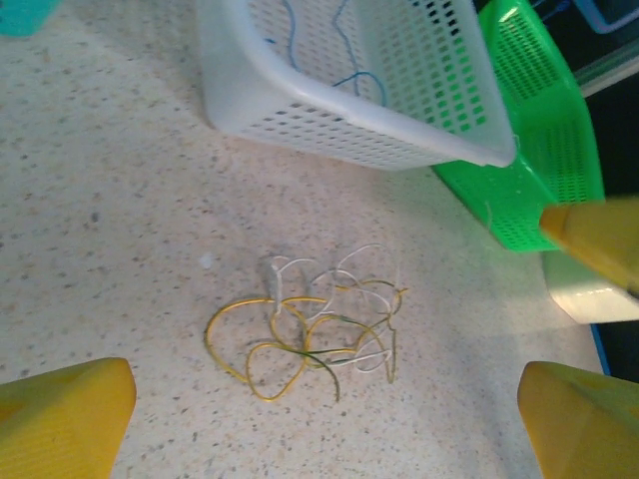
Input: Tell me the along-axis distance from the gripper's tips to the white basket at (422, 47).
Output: 35.1 cm
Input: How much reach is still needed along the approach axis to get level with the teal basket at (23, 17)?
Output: 13.9 cm
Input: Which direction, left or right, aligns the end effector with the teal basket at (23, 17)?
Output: Left
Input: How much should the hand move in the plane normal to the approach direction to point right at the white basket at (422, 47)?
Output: Right: 9.2 cm and up: 6.8 cm
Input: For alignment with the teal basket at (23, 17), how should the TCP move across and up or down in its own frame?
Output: Left: 14.3 cm and up: 8.3 cm
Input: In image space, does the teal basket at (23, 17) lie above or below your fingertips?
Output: Above
